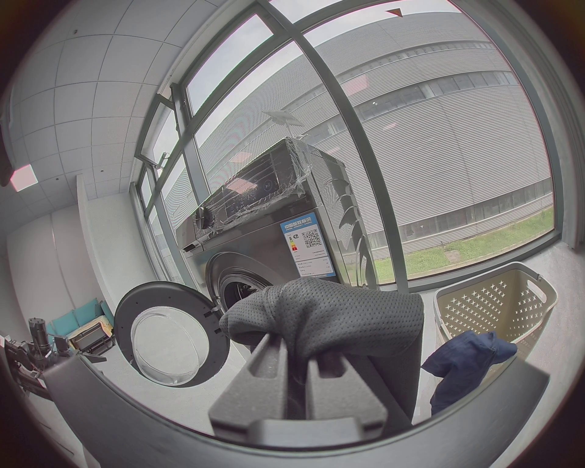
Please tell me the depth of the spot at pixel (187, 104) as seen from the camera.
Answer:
Around 1315 millimeters.
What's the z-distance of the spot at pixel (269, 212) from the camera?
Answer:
It's roughly 269 millimeters from the lens.
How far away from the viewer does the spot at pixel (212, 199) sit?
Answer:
Looks like 346 millimeters.
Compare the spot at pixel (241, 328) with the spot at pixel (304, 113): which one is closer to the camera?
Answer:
The spot at pixel (241, 328), I think.
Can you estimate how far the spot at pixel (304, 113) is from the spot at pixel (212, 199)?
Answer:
About 891 millimeters apart.
